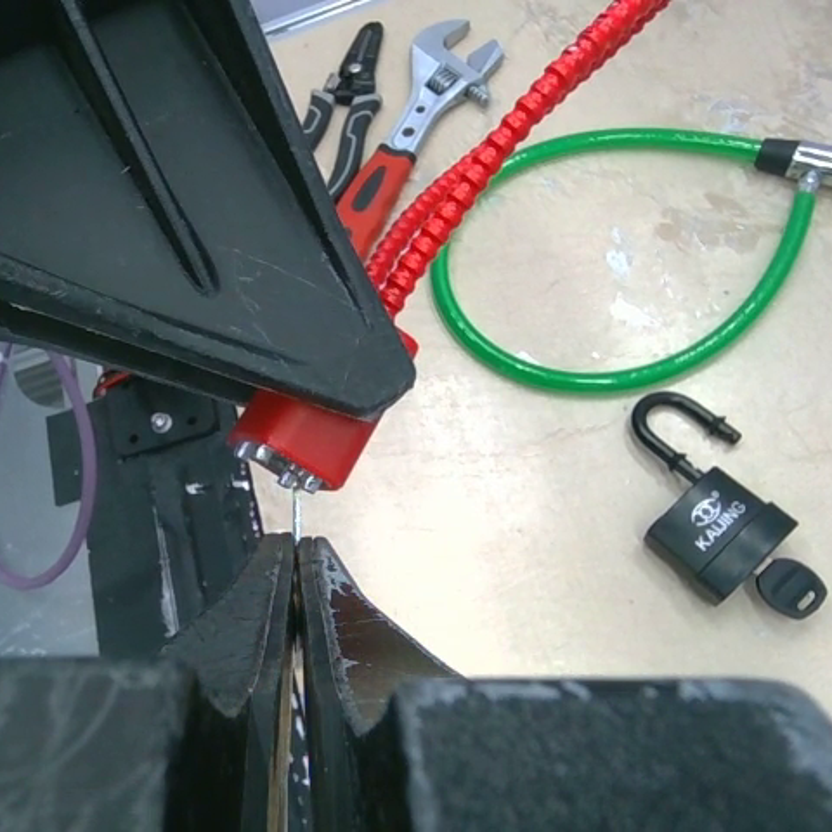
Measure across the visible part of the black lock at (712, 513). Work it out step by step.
True size ≈ 5.5 cm
Opposite edges: (655, 550), (749, 491)
Size in pixels = √((749 − 655)² + (550 − 491)²) = 111 px
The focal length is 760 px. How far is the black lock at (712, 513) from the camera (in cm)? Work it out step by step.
Distance from the camera = focal length × true size ÷ size in pixels = 760 × 5.5 ÷ 111 = 37.7 cm
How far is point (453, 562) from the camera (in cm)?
42.3
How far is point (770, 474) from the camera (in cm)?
40.2
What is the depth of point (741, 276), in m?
0.445
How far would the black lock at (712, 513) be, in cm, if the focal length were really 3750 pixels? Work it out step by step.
Distance from the camera = focal length × true size ÷ size in pixels = 3750 × 5.5 ÷ 111 = 185.8 cm
